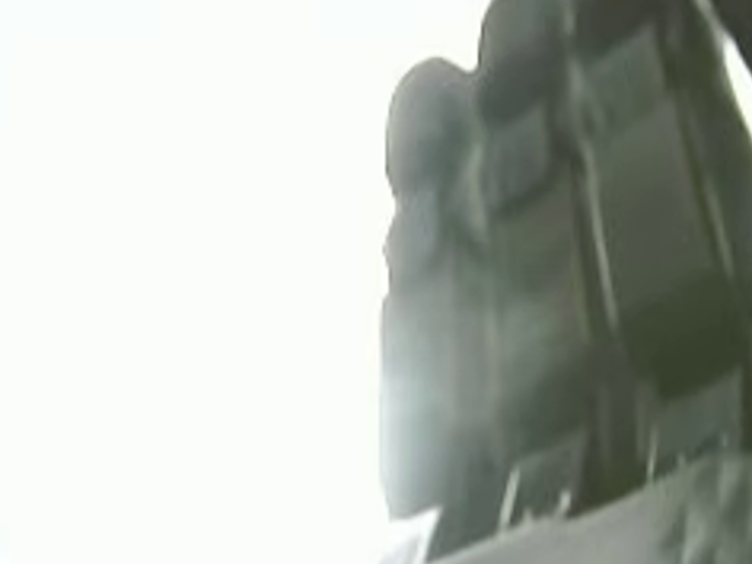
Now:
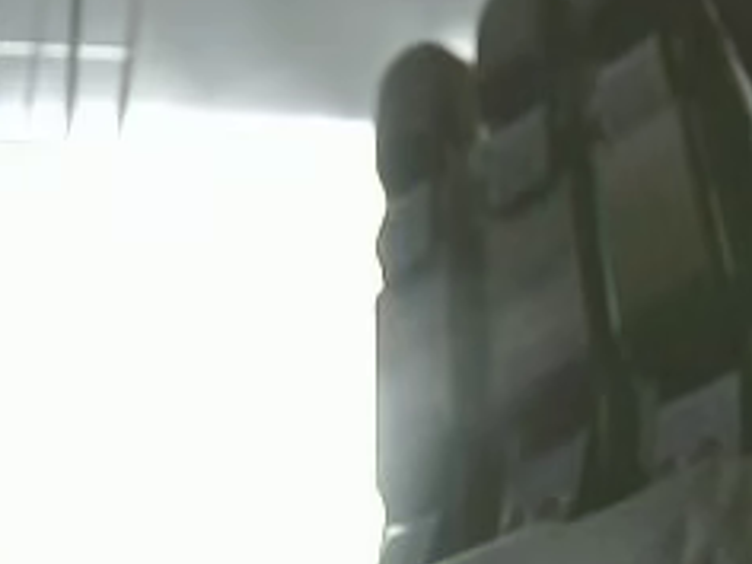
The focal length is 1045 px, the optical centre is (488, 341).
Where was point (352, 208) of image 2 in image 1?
hidden
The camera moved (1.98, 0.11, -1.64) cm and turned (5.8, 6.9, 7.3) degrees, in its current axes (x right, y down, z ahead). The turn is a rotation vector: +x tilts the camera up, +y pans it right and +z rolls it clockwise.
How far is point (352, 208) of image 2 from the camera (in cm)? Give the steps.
Match in image 1: hidden, so can't triangulate
Depth ≈ 41.9 cm
